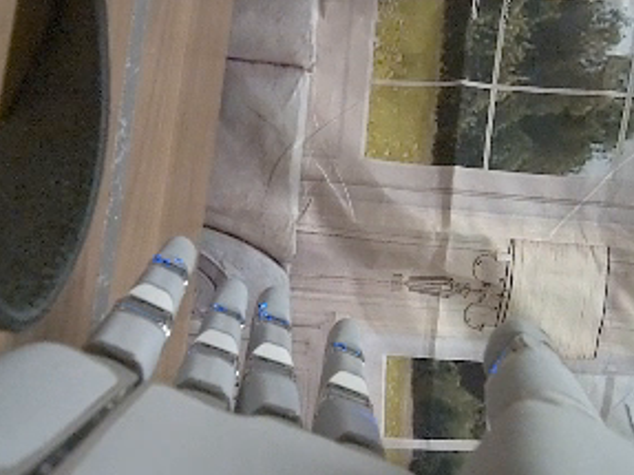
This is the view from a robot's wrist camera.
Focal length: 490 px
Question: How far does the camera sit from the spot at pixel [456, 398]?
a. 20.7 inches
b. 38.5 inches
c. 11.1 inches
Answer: a

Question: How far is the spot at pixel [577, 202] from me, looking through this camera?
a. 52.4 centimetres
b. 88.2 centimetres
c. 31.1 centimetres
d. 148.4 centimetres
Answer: a

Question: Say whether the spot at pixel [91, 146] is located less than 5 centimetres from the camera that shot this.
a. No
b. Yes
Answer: a

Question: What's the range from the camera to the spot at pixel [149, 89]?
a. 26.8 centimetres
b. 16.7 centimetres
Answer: a

